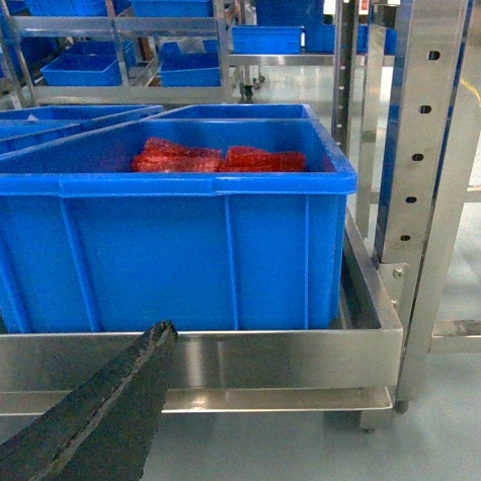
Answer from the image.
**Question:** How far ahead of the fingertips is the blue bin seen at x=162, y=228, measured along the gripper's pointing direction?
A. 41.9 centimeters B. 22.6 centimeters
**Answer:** B

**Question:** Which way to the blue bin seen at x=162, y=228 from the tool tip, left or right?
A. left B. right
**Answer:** A

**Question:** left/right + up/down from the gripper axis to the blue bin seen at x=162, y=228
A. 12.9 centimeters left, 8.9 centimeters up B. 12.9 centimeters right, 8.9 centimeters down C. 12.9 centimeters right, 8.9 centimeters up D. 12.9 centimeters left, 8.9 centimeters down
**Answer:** D

